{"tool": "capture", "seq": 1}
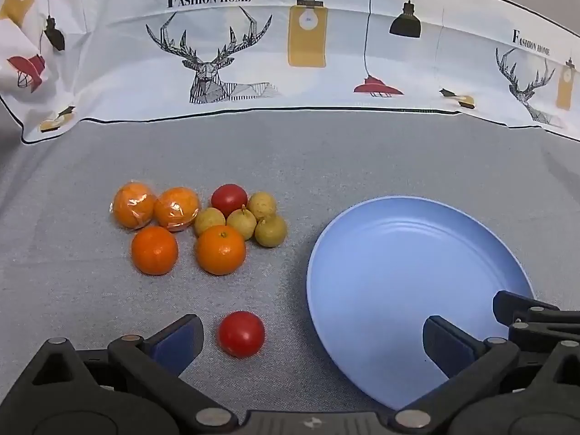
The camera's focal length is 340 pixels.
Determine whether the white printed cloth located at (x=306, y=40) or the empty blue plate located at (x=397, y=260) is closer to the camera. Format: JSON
{"value": "empty blue plate"}
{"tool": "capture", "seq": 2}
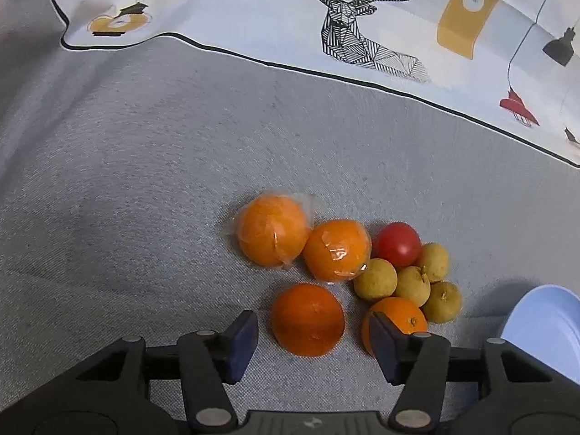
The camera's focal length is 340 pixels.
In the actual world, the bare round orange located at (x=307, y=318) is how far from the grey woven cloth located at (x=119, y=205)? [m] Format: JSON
{"value_m": 0.126}
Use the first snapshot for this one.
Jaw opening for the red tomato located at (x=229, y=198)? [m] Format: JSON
{"value_m": 0.029}
